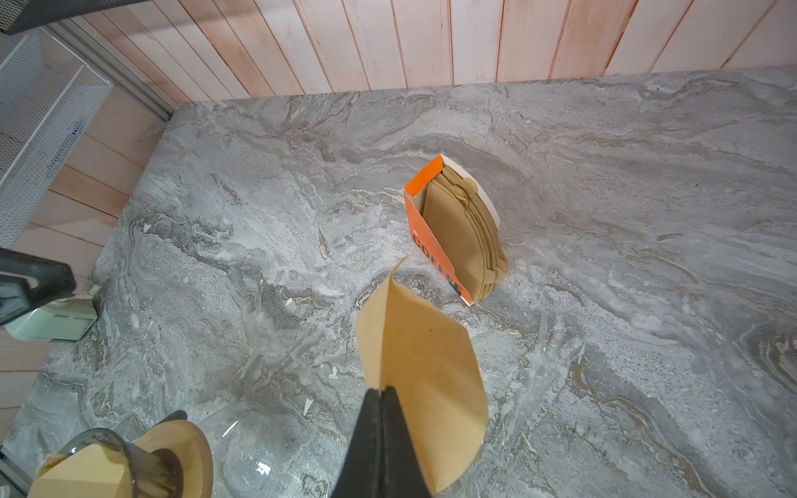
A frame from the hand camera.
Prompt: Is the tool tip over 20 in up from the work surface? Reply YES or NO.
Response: NO

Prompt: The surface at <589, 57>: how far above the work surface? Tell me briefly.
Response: It's 1.0 in up.

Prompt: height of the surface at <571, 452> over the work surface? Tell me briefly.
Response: It's 0.0 in up.

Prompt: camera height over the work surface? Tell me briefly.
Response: It's 13.9 in up.

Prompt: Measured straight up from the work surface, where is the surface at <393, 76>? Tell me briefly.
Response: Its height is 0.8 in.

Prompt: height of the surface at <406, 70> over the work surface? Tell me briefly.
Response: It's 1.2 in up.

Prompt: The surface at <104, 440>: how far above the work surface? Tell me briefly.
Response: Its height is 7.1 in.

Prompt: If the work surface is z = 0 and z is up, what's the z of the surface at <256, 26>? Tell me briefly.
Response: It's 4.9 in up.

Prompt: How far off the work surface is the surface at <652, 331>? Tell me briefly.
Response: It's 0.0 in up.

